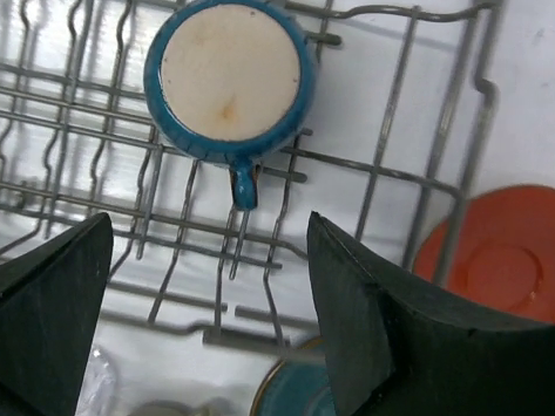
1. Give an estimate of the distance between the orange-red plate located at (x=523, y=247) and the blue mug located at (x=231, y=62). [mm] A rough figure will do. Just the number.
212
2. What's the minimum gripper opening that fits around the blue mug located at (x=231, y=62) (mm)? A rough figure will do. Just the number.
80
